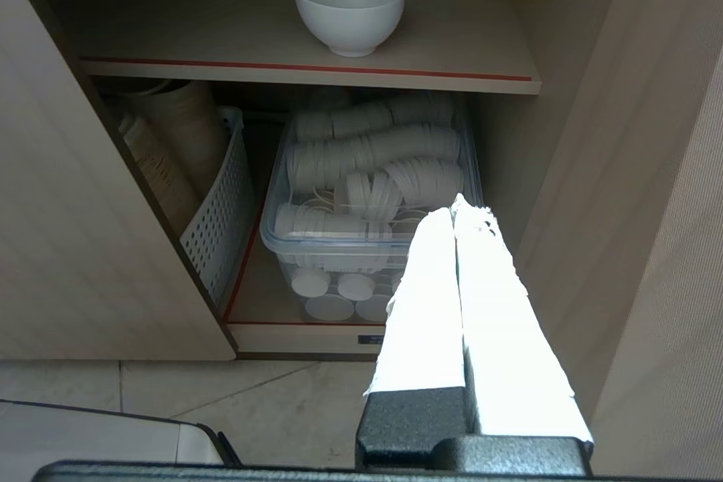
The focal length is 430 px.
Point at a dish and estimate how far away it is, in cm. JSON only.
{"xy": [349, 25], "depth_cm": 42.3}
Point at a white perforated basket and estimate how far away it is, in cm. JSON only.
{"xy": [219, 201], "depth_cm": 67.6}
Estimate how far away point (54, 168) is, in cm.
38.1
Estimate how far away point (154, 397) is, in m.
0.707
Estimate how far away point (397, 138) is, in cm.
70.8
